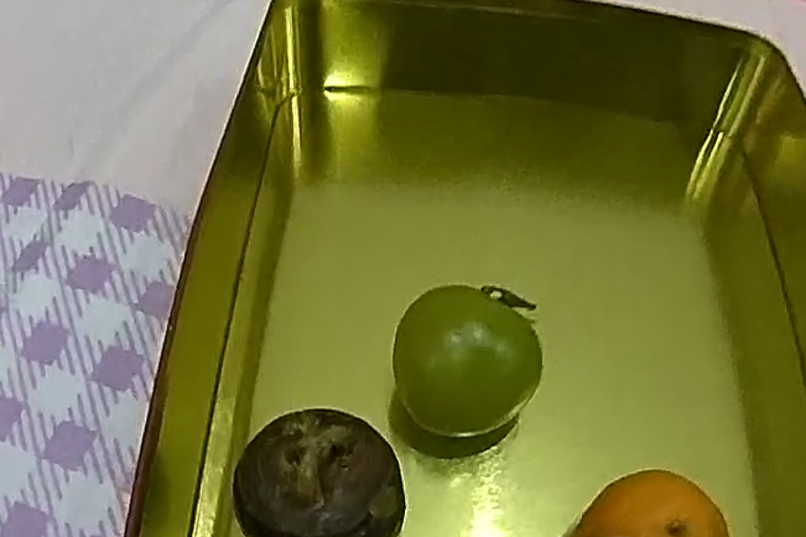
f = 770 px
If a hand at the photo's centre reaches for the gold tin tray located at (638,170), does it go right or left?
Right
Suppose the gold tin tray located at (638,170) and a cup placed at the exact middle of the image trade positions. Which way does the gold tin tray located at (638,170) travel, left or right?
Left
